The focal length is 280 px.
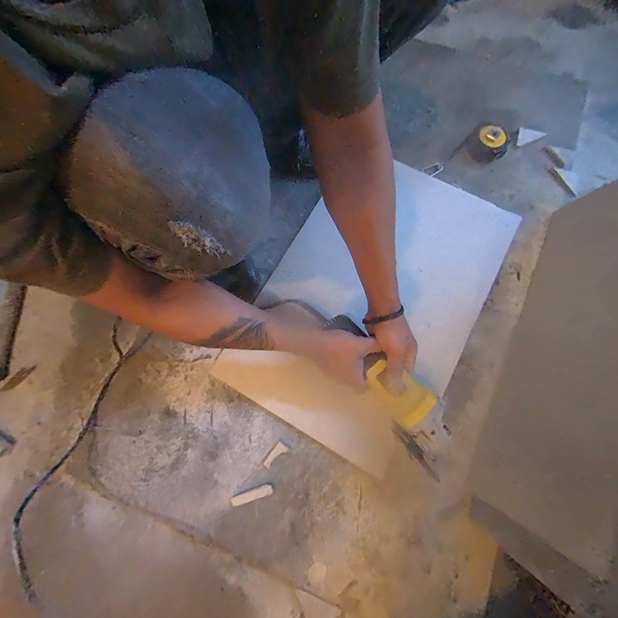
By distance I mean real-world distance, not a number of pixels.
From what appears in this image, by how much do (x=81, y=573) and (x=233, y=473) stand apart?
0.936ft

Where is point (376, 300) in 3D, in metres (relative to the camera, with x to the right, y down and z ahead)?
(0.102, -0.012, 0.422)

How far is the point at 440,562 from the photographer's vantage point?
0.463 metres

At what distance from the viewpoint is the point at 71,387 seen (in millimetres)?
547

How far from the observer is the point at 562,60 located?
76.3 centimetres

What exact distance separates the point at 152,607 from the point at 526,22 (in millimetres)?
1518

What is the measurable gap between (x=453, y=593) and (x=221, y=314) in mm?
576

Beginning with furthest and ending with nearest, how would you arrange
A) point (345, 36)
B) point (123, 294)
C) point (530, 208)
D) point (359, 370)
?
point (530, 208)
point (359, 370)
point (123, 294)
point (345, 36)

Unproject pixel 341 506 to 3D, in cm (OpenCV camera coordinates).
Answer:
(5.5, 33.5, 47.2)

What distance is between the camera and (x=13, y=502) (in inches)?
19.40

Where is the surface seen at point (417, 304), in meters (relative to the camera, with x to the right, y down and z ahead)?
(0.219, -0.009, 0.561)

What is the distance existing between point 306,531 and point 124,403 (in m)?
0.398

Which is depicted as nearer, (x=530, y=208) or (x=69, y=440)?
(x=69, y=440)

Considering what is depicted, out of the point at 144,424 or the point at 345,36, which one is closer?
the point at 345,36

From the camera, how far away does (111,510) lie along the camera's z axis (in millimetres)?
498

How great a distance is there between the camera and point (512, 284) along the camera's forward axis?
1.871ft

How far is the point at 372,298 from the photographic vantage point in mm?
431

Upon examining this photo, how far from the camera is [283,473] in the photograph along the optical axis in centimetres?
48.7

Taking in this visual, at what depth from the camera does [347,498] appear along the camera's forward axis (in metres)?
0.473

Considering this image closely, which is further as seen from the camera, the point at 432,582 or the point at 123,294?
the point at 432,582

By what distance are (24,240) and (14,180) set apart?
0.047 metres

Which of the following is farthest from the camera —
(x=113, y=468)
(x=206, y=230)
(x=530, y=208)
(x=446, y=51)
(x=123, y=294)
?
(x=446, y=51)

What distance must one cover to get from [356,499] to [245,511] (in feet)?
0.620
